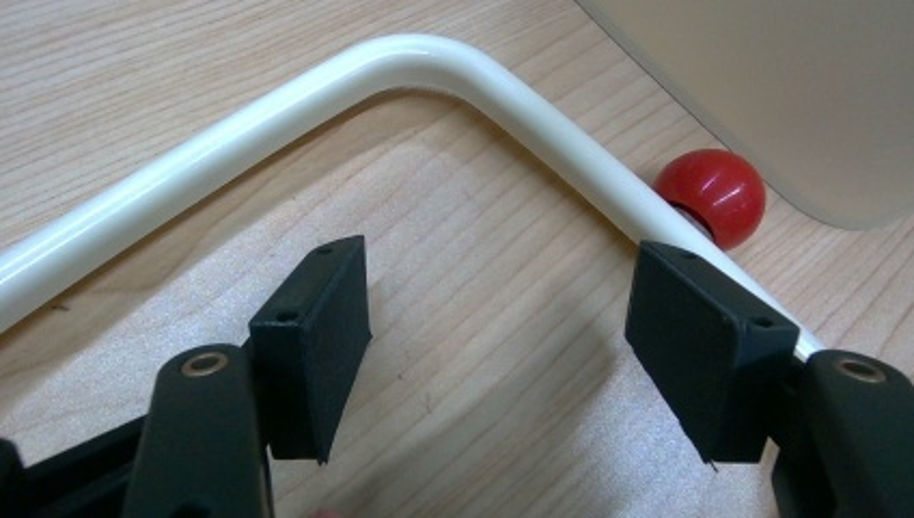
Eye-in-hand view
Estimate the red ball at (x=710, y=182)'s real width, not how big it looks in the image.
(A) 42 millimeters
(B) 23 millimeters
B
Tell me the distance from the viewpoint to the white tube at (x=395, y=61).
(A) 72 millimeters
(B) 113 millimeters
B
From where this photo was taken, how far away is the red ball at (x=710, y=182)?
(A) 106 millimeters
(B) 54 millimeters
A
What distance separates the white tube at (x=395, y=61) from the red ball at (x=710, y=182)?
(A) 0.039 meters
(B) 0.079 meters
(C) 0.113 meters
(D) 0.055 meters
B
